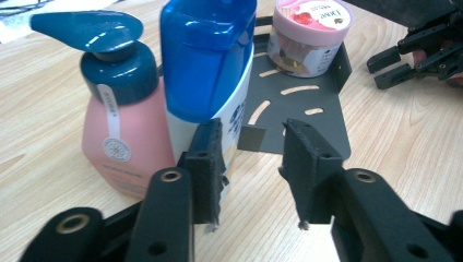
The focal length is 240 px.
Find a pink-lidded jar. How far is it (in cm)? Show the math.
Pixel: (312, 22)
Endpoints: (271, 30), (341, 43)
Apparent size = √((341 − 271)² + (43 − 30)²) = 71 px
Physical size ≈ 8.6 cm
Distance from the camera = focal length × physical size / apparent size = 240 × 8.6 / 71 = 29.1 cm
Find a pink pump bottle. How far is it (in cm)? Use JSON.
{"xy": [126, 140], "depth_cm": 13.6}
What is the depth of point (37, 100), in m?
0.265
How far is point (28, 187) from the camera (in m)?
0.207
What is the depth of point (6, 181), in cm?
20.8
